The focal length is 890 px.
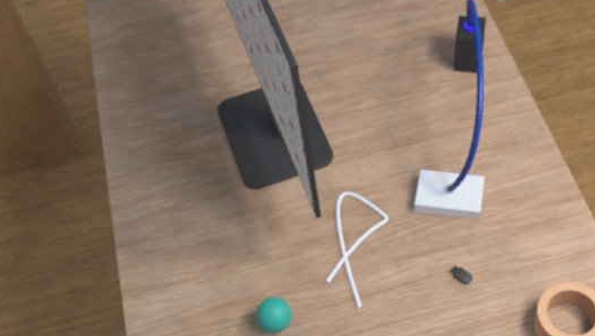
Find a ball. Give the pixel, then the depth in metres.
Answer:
(273, 315), 1.367 metres

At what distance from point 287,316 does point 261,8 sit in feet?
1.58

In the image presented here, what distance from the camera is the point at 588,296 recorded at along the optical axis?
52.53 inches

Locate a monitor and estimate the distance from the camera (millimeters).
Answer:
(276, 78), 1292 millimeters

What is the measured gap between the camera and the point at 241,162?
1.60 m

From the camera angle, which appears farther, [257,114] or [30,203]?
[30,203]

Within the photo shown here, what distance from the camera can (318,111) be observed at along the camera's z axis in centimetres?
166.5

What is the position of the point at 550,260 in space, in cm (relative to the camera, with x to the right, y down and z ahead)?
(41.3, 15.1, 143.1)

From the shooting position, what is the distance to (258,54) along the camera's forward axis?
142.7 cm

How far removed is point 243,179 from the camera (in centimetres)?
157.9

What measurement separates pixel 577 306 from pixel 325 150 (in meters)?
0.51

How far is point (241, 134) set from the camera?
164.0cm

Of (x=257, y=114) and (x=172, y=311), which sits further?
(x=257, y=114)

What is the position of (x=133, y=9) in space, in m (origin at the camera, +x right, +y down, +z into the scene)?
(-0.343, -0.332, 1.878)

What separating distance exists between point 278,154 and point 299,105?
0.45 m

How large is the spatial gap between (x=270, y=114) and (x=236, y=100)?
0.07m

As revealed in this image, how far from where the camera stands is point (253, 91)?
1.70 meters

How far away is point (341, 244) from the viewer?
148.4 centimetres
